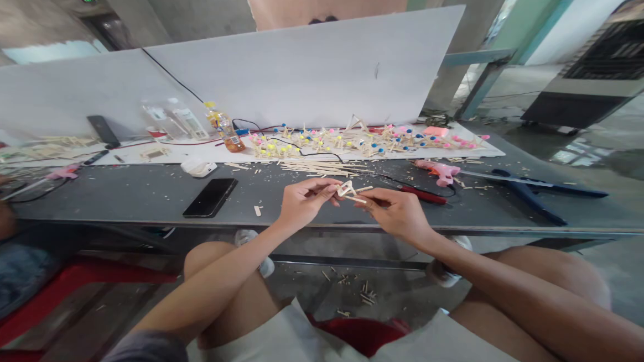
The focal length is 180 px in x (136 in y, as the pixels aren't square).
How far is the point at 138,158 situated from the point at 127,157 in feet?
0.266

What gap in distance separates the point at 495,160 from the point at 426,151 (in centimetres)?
17.9

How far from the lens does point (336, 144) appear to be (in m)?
0.639

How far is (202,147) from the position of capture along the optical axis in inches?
28.97

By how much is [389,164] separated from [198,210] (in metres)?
0.549

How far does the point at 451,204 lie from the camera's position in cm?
40.1

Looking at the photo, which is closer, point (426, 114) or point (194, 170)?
point (194, 170)

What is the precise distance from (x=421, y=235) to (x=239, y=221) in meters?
0.369

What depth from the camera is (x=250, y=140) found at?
0.739m

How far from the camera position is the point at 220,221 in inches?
16.27

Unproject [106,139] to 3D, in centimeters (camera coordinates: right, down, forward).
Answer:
(-113.6, -29.1, 87.2)

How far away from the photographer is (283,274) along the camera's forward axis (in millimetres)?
924

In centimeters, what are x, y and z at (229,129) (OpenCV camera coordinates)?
(-32.9, -24.5, 60.8)

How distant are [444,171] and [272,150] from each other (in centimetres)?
51.2

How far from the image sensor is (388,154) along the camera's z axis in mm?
574

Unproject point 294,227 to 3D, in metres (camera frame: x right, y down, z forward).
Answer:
(-0.043, 0.097, 0.273)

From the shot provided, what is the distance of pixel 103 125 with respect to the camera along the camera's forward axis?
86.6cm

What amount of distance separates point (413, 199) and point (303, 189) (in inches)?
6.37

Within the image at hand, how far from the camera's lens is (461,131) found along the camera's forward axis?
685mm

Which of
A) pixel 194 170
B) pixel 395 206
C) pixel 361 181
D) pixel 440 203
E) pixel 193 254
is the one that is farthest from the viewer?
pixel 194 170

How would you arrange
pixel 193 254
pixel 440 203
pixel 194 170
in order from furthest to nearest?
pixel 194 170
pixel 440 203
pixel 193 254

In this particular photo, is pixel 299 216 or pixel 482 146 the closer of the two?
pixel 299 216

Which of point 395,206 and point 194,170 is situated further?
point 194,170
